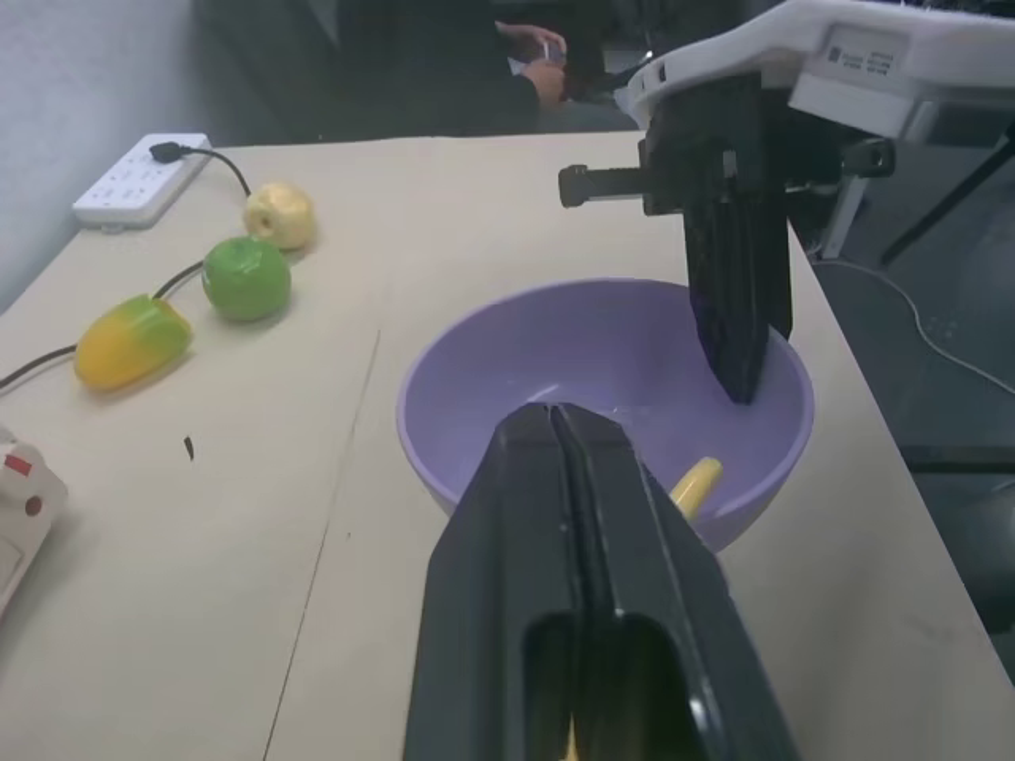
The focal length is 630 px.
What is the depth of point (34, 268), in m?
0.657
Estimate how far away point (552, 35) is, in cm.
103.3
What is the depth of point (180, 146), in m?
0.723
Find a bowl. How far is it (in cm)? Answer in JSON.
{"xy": [605, 373], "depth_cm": 26.8}
